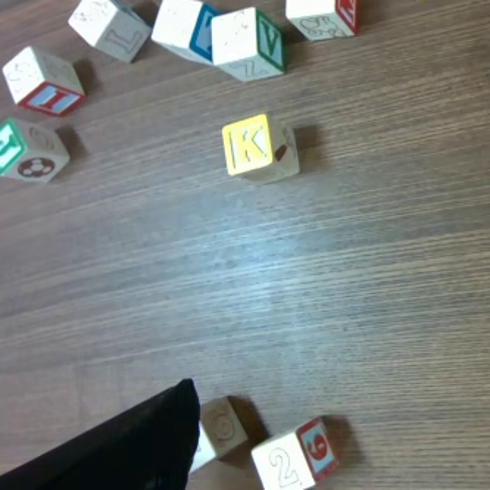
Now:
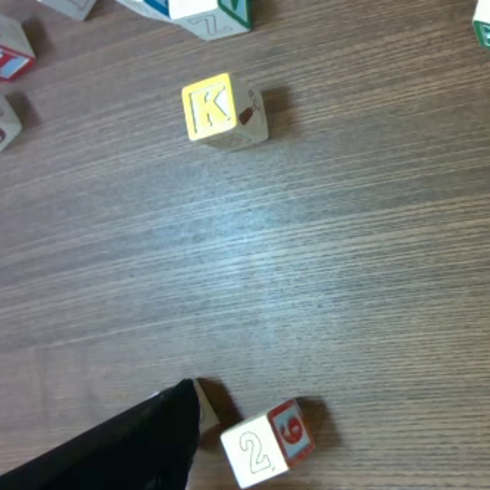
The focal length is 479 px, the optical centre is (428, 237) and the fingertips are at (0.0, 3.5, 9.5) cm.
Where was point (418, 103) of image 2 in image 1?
[439, 142]
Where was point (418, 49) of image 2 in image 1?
[440, 92]
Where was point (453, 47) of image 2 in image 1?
[473, 92]
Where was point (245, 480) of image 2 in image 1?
out of view
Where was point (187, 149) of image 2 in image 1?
[223, 181]
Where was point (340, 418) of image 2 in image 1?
[363, 436]
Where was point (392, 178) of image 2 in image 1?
[415, 211]
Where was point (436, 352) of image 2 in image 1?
[454, 374]
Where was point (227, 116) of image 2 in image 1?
[263, 153]
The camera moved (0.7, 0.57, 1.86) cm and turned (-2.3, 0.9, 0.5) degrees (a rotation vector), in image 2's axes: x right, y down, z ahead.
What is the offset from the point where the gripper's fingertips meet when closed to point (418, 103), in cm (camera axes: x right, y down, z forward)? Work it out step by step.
In image 1: (439, 142)
Lens distortion: small
Corrected for the turn = (439, 142) rotated by (2.3, -0.9, -0.5) degrees = (431, 122)
Shift in y = 122 - 103 = 19 px
Pixels from centre = 122 - 237 = -115 px
Depth = (focal length · move down - pixels from centre · move ahead) / shift = (479 · 0.57 - (-115) · 1.86) / 19 = (273.03 - (-213.9)) / 19 = 486.93 / 19 = 25.6 cm
Right of the camera = (x - centre x) · depth / focal length = (418 - 428) · 25.6 / 479 = -0.5 cm
Down from the camera = (y - centre y) · depth / focal length = (103 - 237) · 25.6 / 479 = -7.2 cm
From the fingertips = (right, down, depth) - fingertips = (-0.5, -7.2, 25.6) - (0.0, 3.5, 9.5) = (-0.5, -10.7, 16.1) cm
Would the fingertips close on that exact spot? no
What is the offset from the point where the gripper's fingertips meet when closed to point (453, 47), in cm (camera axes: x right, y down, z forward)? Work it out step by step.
In image 1: (473, 92)
Lens distortion: small
Corrected for the turn = (473, 92) rotated by (2.3, -0.9, -0.5) degrees = (465, 71)
Shift in y = 71 - 47 = 24 px
Pixels from centre = 71 - 237 = -166 px
Depth = (focal length · move down - pixels from centre · move ahead) / shift = (479 · 0.57 - (-166) · 1.86) / 24 = (273.03 - (-308.76)) / 24 = 581.79 / 24 = 24.2 cm
Right of the camera = (x - centre x) · depth / focal length = (453 - 428) · 24.2 / 479 = 1.3 cm
Down from the camera = (y - centre y) · depth / focal length = (47 - 237) · 24.2 / 479 = -9.6 cm
From the fingertips = (right, down, depth) - fingertips = (1.3, -9.6, 24.2) - (0.0, 3.5, 9.5) = (1.3, -13.1, 14.7) cm
Would the fingertips close on that exact spot? no
